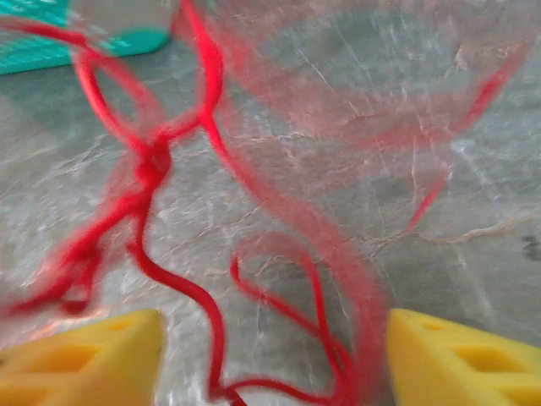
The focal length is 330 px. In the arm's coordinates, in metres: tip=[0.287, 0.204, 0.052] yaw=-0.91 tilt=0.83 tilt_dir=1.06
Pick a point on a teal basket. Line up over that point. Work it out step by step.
Teal basket: at (25, 52)
Spot straight below the gripper: (310, 318)
Offset right in the image ≈ -0.161 m
Offset up in the image ≈ 0.149 m
Image right, in the arm's axes = (cos(yaw), sin(yaw)) = (cos(-0.91), sin(-0.91)) = (0.614, -0.790)
Image up, in the arm's axes = (-sin(yaw), cos(yaw)) = (0.790, 0.614)
Move = offset right × image right + offset up × image up = -0.161 × (0.614, -0.790) + 0.149 × (0.790, 0.614) = (0.019, 0.219) m
Goal = tip + move = (0.287, 0.204) + (0.019, 0.219) = (0.306, 0.423) m
Distance to move = √(0.019² + 0.219²) = 0.220 m
Lined up before moving (within 0.02 m)? 0.220 ≥ 0.02, so no
